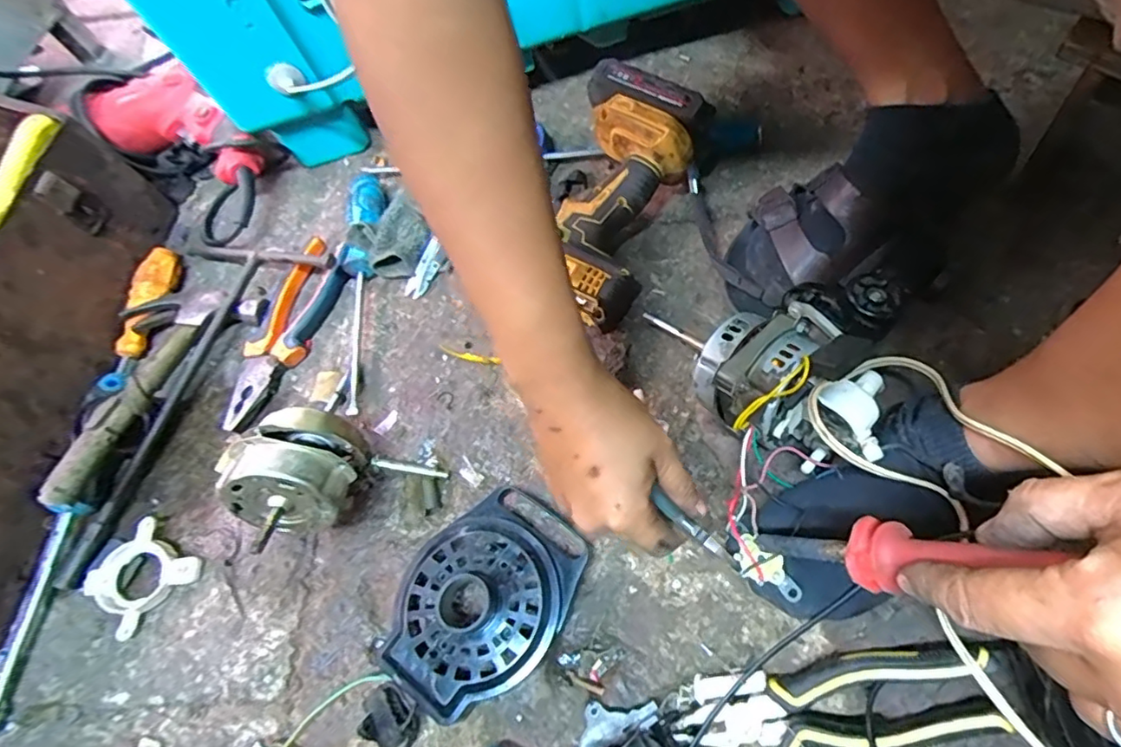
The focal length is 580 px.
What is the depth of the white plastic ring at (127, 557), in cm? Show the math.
Opposite edges: (115, 639), (199, 557)
True size parallel to the image plane: about 8.5 cm
Size in the image = sqrt((199 - 115)^2 + (639 - 557)^2) = 117 px
Distance = focal length * true size / size in the image = 580 * 8.5 / 117 = 42.1 cm
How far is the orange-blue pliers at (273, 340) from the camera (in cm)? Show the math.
Opposite edges: (325, 269), (228, 432)
True size parallel to the image plane: about 16.7 cm
Size in the image = sqrt((325 - 228)^2 + (432 - 269)^2) = 190 px
Distance = focal length * true size / size in the image = 580 * 16.7 / 190 = 51.0 cm
